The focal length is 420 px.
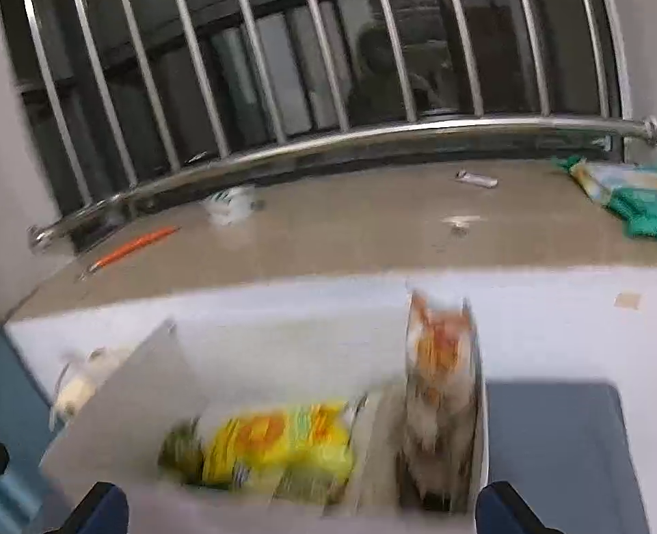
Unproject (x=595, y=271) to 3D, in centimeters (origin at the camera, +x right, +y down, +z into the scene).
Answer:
(25.1, -1.0, 34.2)

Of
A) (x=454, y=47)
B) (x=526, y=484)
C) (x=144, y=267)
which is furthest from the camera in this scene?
(x=454, y=47)

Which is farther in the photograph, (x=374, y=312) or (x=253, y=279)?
(x=253, y=279)

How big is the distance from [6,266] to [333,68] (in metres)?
0.713

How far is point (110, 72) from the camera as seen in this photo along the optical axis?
825 mm

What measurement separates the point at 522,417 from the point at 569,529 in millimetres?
125

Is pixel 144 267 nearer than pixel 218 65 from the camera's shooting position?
Yes

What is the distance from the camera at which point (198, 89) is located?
2.680ft

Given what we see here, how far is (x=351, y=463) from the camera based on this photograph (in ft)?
0.895

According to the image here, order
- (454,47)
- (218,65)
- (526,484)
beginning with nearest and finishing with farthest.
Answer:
(526,484) < (454,47) < (218,65)

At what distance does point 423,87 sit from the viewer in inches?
28.67

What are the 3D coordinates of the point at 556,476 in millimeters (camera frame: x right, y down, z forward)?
(188, 154, 270)

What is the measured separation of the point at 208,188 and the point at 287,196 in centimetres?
29.8

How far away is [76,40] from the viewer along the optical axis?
0.800 meters

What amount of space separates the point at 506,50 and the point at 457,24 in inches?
4.01

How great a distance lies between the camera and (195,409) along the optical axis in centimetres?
40.9

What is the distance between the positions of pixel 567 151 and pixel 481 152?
197 millimetres

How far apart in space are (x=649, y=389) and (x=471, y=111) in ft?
1.801

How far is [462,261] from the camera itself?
0.389 metres

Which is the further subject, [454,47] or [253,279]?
[454,47]

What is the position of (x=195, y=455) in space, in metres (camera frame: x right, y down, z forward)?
(-0.114, 0.157, 0.319)

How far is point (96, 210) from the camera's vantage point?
33.90 inches

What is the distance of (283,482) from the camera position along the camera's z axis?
260mm
